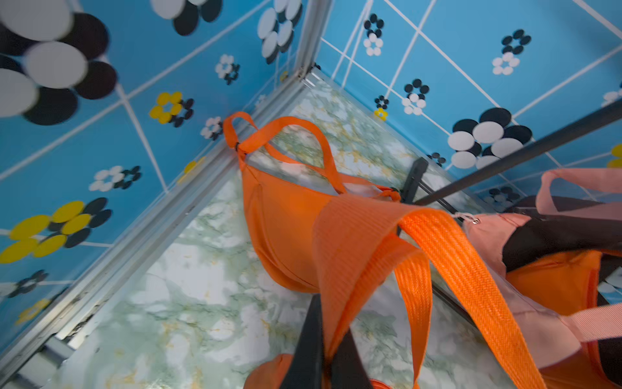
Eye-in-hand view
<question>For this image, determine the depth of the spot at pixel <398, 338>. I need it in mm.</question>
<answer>401</answer>
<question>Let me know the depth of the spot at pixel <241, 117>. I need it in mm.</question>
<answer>437</answer>
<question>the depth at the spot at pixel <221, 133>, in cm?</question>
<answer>43.3</answer>
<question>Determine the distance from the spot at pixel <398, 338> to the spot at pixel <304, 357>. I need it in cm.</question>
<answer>43.0</answer>
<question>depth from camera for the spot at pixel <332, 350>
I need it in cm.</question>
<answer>6.6</answer>
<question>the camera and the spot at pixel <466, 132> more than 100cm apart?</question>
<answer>no</answer>
